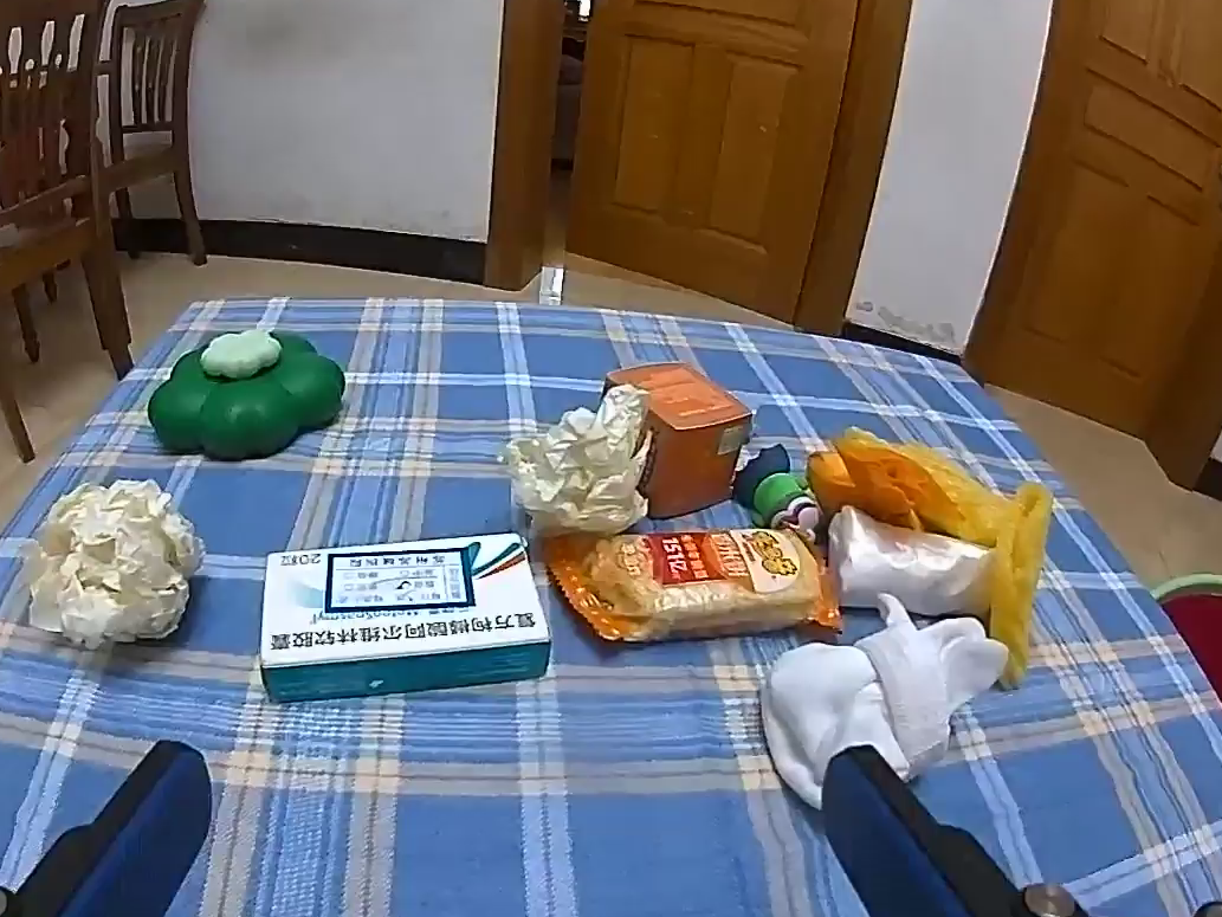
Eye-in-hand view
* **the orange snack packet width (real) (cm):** 3.9
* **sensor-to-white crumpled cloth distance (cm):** 19.2
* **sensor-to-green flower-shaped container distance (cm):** 30.6
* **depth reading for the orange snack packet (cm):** 24.1
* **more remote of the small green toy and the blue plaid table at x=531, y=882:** small green toy
